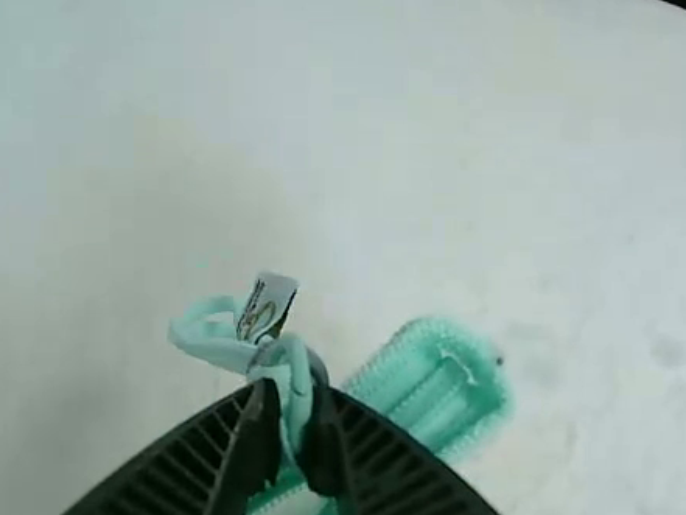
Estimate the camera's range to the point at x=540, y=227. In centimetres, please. 35.3 cm
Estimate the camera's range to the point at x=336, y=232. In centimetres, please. 35.5 cm
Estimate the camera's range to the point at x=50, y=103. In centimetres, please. 38.2 cm
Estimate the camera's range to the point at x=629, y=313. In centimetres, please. 34.0 cm
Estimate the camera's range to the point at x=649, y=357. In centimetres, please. 33.4 cm
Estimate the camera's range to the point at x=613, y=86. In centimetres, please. 37.8 cm
